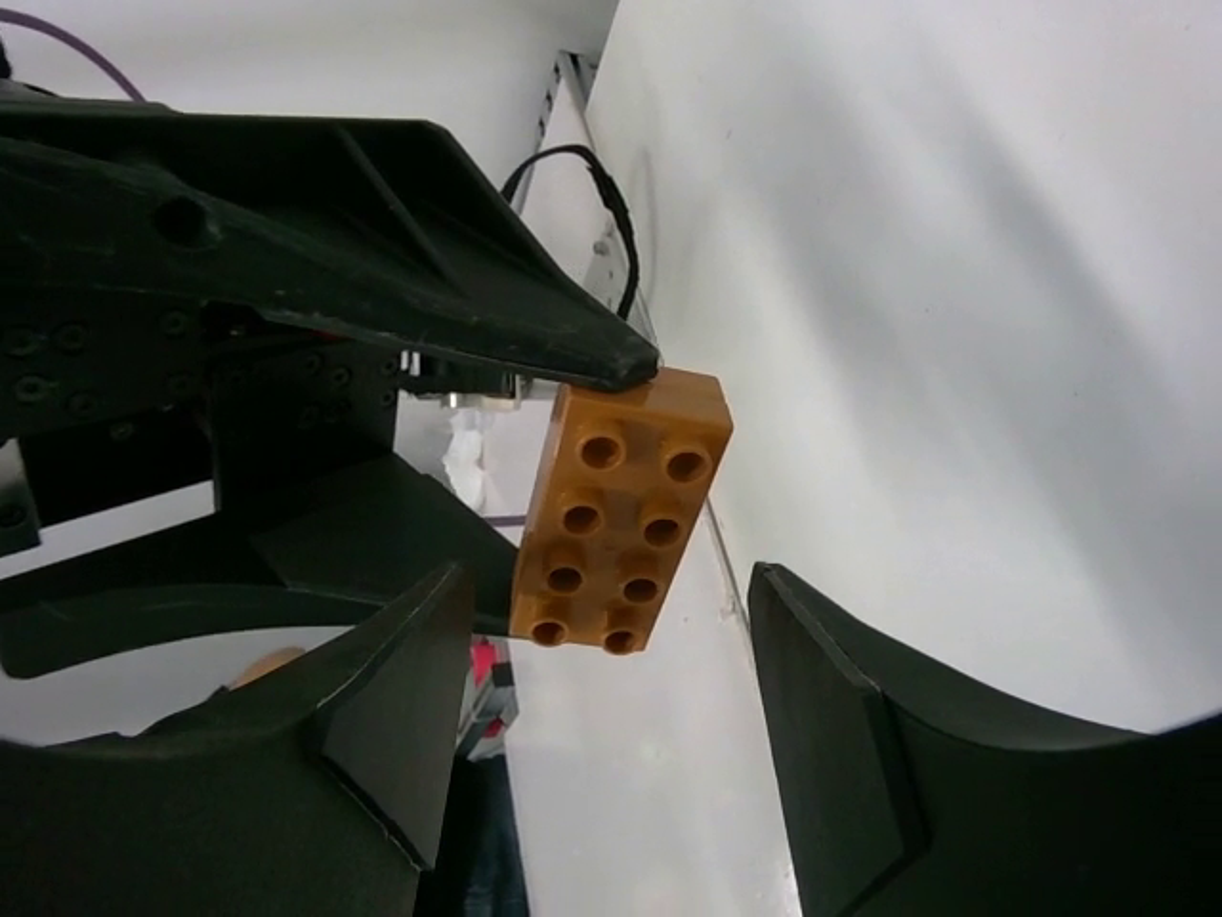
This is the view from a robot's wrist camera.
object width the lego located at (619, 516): 1.3 in
